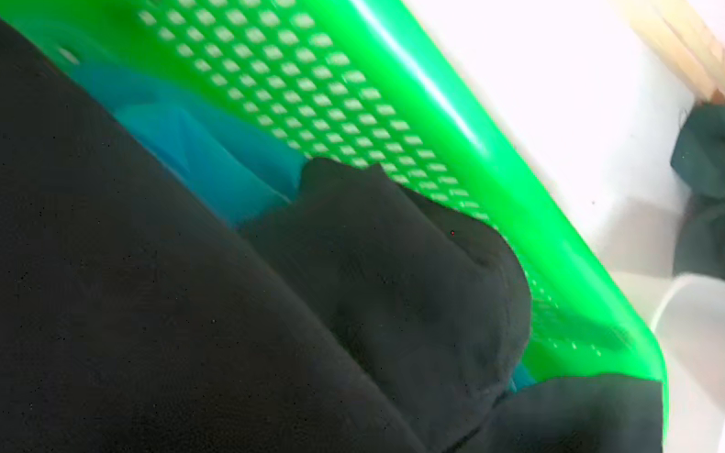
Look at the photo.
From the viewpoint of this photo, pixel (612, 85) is 403 mm away.
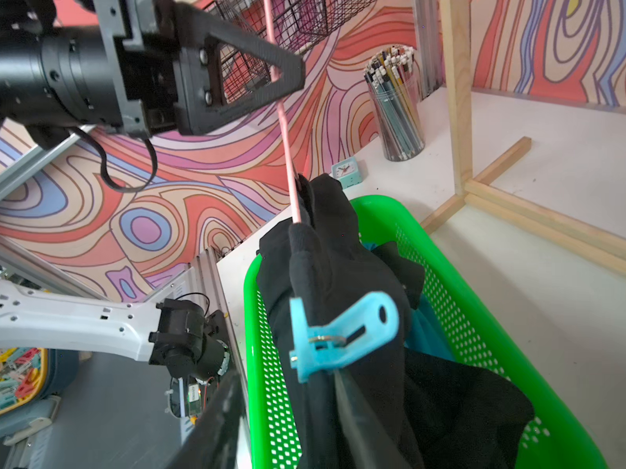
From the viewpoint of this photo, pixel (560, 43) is 495 mm away.
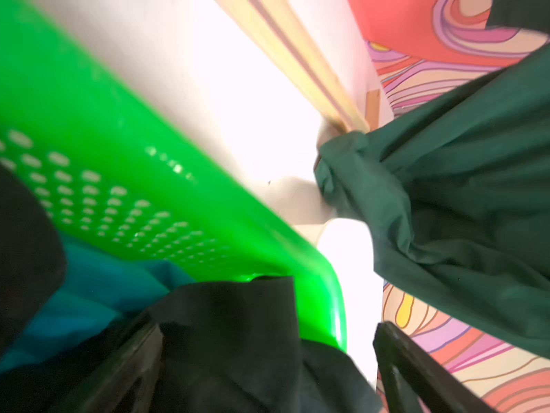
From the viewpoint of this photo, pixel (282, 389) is 95 mm away.
